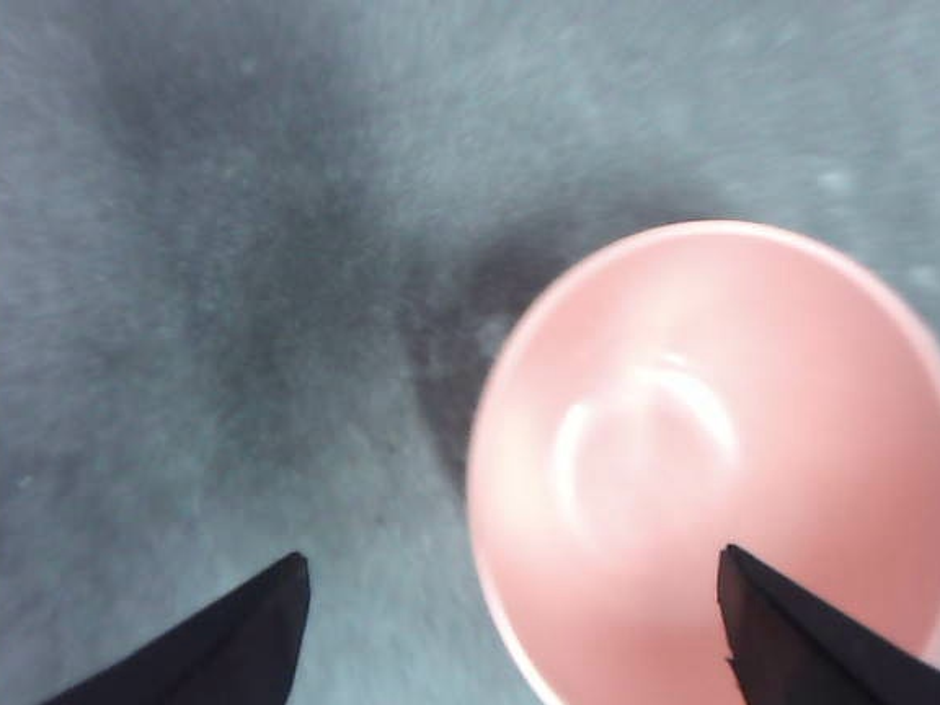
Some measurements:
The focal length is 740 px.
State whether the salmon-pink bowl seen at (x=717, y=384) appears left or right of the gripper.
Right.
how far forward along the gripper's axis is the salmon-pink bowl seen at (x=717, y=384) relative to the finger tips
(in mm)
96 mm.
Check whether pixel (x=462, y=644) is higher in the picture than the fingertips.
No.
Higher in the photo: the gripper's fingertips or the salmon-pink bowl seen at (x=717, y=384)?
The salmon-pink bowl seen at (x=717, y=384).
